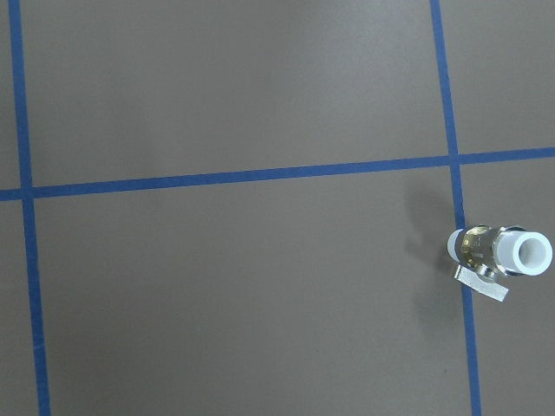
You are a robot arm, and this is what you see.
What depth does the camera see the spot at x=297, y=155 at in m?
0.383 m
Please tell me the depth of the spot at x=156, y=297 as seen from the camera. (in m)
0.368 m
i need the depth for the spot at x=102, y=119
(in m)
0.367 m
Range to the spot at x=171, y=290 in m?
0.369 m
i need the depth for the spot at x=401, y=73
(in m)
0.394 m
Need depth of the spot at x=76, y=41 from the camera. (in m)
0.367 m
